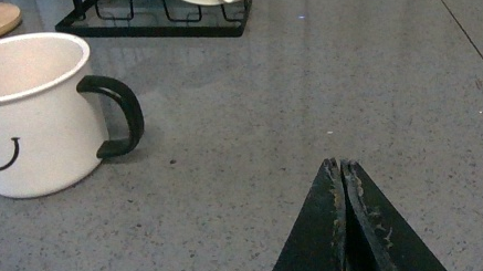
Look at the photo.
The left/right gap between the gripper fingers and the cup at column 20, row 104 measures 17 centimetres to the left.
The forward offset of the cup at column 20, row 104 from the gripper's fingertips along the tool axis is 14 centimetres.
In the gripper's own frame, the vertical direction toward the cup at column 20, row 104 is down.
